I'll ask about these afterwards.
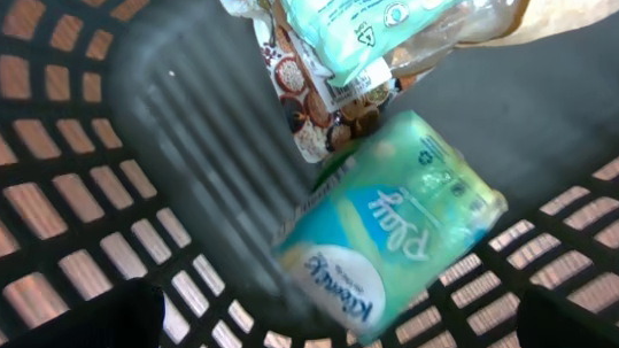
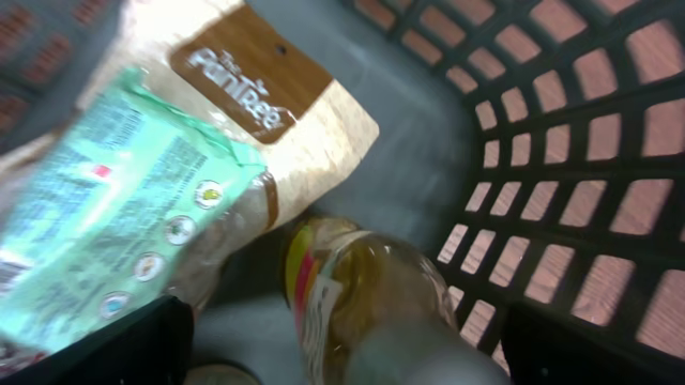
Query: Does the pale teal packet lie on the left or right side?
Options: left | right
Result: left
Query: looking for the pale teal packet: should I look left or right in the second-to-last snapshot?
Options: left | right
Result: right
